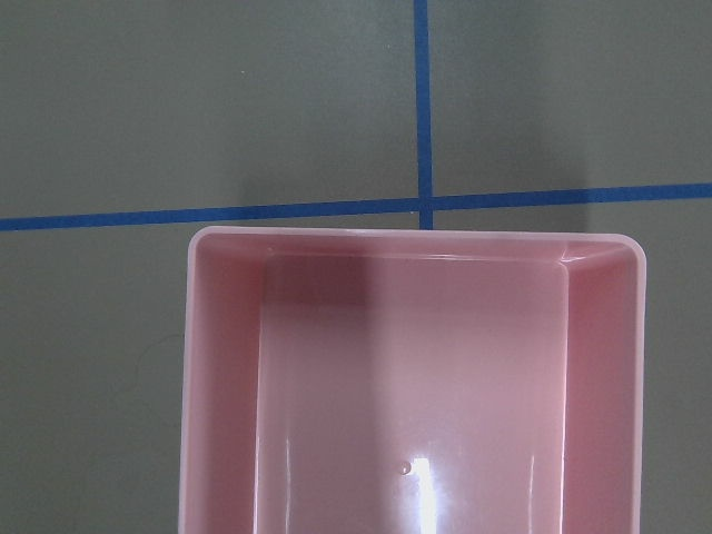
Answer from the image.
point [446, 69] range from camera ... 374mm.
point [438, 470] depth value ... 367mm.
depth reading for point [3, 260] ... 422mm.
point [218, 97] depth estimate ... 398mm.
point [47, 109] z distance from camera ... 419mm.
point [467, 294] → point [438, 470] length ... 127mm.
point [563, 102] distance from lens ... 362mm.
